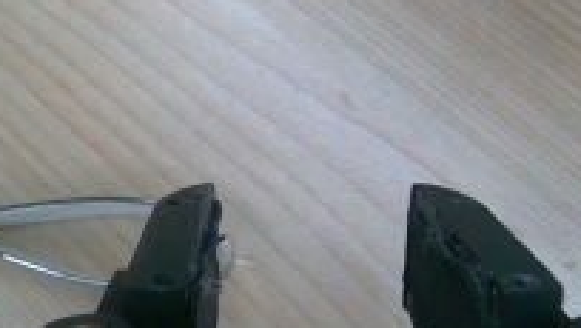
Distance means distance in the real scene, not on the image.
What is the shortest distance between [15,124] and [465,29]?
11.9 cm

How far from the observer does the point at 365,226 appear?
5.87 inches

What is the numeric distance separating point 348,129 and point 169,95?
0.154ft

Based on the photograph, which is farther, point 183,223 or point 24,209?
point 24,209

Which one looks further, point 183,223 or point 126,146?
point 126,146

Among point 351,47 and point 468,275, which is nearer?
point 468,275

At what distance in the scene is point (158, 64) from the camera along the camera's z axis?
163 millimetres

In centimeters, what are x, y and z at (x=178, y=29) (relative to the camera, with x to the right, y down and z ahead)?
(-3.0, -3.5, 16.5)

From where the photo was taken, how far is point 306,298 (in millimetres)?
146

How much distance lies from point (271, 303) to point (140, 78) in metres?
0.067

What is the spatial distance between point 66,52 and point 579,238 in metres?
0.137

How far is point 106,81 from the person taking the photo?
0.162 m

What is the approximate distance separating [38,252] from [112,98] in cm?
4.4

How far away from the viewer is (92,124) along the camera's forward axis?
0.524 feet

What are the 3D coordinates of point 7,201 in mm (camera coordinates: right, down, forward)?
(-73, 10, 157)

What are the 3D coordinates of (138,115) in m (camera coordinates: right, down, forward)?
(-0.039, -0.012, 0.159)

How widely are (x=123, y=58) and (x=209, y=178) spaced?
4.0 centimetres

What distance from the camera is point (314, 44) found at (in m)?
0.161

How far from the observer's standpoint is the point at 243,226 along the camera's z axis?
151 mm

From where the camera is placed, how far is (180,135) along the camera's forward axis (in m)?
0.157

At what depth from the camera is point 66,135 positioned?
160 millimetres
